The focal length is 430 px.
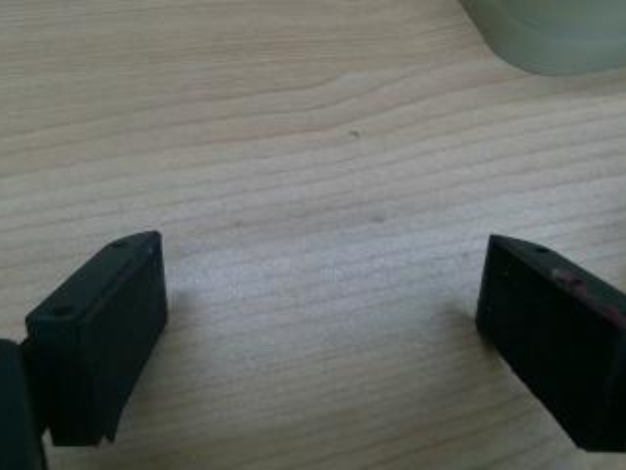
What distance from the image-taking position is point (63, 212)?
11.2cm

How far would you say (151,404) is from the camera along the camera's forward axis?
3.58 inches

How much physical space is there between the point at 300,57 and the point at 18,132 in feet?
0.31

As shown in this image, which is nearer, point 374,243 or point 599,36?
point 374,243

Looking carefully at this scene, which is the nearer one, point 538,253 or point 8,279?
point 538,253

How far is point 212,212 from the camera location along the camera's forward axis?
11.5 centimetres

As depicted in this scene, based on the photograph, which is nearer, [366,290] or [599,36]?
[366,290]

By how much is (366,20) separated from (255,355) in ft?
0.42

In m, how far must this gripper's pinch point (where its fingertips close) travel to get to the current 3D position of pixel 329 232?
0.009

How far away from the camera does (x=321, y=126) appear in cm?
13.3

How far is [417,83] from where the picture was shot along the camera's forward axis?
5.70 inches

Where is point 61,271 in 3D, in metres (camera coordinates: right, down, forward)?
(-0.064, 0.009, 0.103)

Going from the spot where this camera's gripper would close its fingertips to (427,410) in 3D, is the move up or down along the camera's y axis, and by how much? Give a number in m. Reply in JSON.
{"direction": "down", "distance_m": 0.031}

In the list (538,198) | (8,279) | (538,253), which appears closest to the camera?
(538,253)

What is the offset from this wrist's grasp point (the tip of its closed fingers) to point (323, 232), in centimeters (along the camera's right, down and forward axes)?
(0.2, -0.8, 0.1)

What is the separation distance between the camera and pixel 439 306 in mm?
107

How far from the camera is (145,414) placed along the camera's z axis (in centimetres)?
9.0

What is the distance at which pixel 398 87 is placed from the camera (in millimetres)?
143

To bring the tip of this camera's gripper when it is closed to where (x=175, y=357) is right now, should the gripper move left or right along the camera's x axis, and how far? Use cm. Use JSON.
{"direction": "left", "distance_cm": 3.3}

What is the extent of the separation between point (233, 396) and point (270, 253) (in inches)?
1.42

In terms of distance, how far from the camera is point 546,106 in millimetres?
143

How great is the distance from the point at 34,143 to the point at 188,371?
85 millimetres

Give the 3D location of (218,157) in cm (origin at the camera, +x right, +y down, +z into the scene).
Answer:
(-2.8, -2.3, 12.4)

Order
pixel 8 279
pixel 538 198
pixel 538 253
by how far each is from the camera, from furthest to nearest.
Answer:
pixel 538 198 → pixel 8 279 → pixel 538 253

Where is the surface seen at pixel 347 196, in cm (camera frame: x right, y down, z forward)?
(0.9, -1.1, 12.1)

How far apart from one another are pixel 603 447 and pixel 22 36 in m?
0.20

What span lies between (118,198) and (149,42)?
0.219 feet
